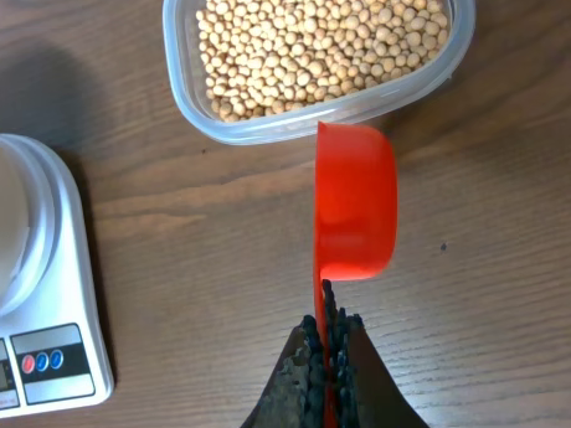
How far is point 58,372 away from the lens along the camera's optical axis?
12.33 inches

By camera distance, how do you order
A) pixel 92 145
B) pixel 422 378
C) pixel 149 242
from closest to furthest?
pixel 422 378, pixel 149 242, pixel 92 145

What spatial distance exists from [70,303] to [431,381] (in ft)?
0.846

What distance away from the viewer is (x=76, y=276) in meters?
0.308

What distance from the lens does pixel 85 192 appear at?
336mm

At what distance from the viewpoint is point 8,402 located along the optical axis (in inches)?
13.03

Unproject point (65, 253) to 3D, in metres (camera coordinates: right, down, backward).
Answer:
(-0.162, 0.029, -0.310)

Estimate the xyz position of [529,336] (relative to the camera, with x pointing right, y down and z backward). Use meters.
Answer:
(0.141, 0.071, -0.222)

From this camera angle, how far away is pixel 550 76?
225 mm

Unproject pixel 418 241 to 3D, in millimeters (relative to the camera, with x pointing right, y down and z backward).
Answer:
(84, 17, -246)

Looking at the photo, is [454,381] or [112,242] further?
[112,242]

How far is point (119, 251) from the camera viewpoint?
12.65 inches

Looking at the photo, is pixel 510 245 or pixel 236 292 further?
pixel 236 292

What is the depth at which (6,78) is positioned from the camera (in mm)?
373

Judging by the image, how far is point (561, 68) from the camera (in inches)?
8.80

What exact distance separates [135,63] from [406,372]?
0.302m

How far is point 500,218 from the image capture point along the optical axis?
230mm

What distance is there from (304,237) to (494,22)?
181mm

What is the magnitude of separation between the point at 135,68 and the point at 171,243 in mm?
143

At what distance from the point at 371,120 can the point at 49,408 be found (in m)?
0.320

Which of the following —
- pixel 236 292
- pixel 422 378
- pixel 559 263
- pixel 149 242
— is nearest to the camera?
pixel 559 263

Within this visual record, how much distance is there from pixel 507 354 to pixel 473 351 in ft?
0.061
